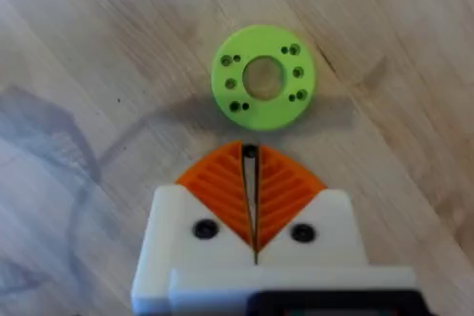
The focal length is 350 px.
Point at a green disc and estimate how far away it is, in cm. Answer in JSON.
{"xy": [259, 41], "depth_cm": 28.7}
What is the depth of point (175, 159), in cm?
30.9
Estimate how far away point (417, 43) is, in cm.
32.4
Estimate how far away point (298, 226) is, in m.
0.14
